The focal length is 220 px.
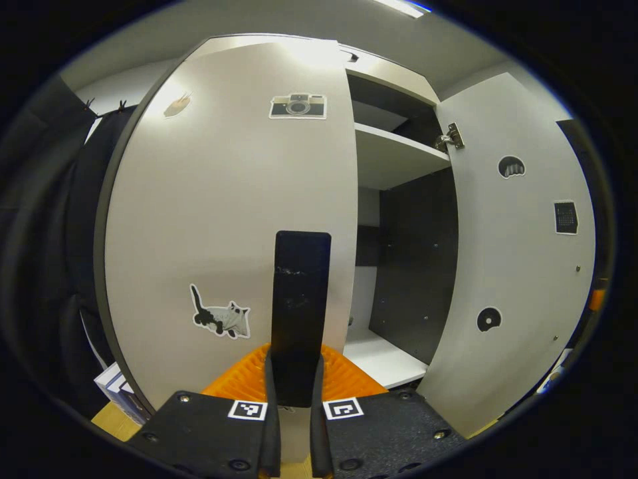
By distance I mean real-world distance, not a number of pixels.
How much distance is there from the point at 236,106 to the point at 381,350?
38.6 centimetres

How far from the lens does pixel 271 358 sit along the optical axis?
104 mm

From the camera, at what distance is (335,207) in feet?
0.514

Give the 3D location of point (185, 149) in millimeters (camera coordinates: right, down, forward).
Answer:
(-109, -88, 138)

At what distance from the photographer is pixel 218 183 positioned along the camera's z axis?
0.142 m

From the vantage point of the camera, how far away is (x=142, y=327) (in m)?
0.120

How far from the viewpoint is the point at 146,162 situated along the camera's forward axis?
12.8cm

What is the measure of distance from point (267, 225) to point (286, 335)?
0.278ft

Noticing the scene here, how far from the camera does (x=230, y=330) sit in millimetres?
137

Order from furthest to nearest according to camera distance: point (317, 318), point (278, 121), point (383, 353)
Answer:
1. point (383, 353)
2. point (278, 121)
3. point (317, 318)

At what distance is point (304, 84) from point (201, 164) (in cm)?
14.0

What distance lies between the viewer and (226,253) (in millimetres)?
140

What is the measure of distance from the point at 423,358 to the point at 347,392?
207 millimetres

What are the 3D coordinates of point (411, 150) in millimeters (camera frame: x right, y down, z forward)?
(95, -100, 182)

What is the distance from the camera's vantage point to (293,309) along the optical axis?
10.9 centimetres

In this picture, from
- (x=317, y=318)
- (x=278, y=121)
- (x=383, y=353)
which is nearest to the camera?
(x=317, y=318)

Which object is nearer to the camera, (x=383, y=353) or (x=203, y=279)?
(x=203, y=279)

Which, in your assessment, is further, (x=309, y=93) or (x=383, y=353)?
(x=383, y=353)

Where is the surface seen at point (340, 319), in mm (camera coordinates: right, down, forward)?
(17, 67, 148)

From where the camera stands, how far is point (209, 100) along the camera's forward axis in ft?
0.470

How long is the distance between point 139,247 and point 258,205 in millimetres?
106

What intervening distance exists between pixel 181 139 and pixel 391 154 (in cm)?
20.3
